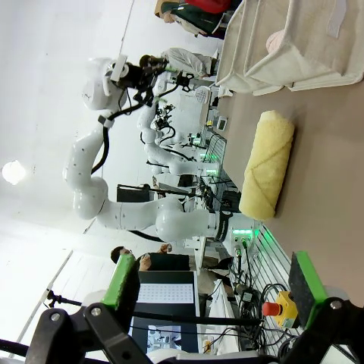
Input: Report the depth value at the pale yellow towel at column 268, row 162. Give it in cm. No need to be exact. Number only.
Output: 54
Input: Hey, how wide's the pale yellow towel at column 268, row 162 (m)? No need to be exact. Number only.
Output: 0.08
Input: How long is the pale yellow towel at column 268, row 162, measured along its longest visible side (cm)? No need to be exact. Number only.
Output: 23
